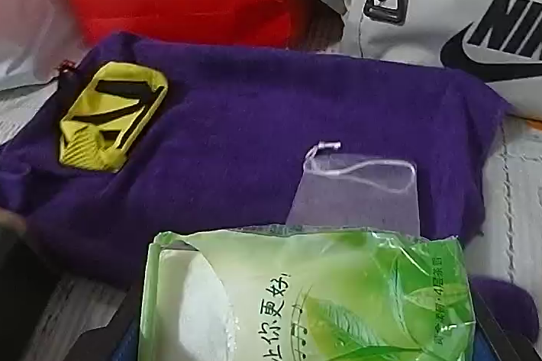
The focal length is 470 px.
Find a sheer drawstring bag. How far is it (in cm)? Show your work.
Location: (356, 195)
Edge pixels: (298, 187), (417, 196)
Apparent span = sqrt((417 - 298)**2 + (196 - 187)**2) = 119 px
Real span ~ 7.8 cm
Distance = focal length * real span / apparent span = 470 * 7.8 / 119 = 30.8 cm
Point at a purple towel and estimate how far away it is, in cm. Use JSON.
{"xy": [234, 141], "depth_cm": 35.2}
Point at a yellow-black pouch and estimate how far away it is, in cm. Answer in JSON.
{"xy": [112, 114], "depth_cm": 35.9}
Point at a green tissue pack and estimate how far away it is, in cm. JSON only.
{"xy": [303, 346], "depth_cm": 9.1}
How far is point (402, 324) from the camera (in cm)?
9.3
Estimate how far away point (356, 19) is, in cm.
35.5
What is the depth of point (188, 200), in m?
0.32
